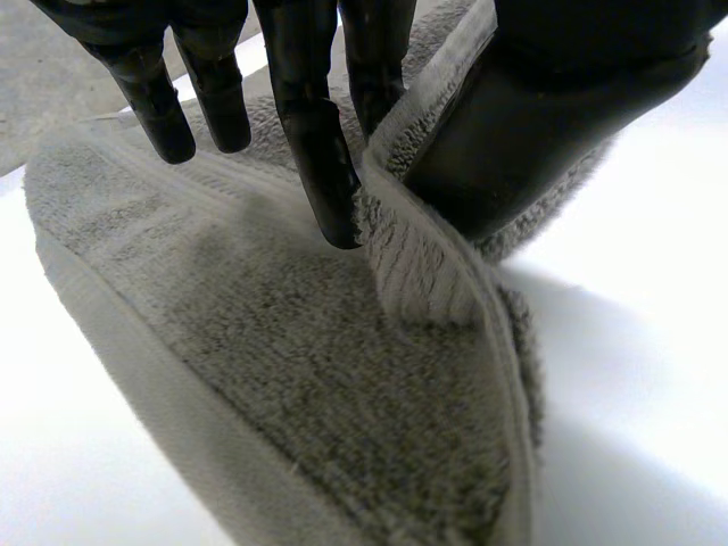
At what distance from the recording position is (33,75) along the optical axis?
1.772 ft

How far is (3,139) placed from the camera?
21.21 inches

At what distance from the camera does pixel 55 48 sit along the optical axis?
1.793 feet

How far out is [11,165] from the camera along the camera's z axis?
21.63 inches

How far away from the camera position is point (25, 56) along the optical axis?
0.531 meters

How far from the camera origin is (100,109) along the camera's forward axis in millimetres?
594
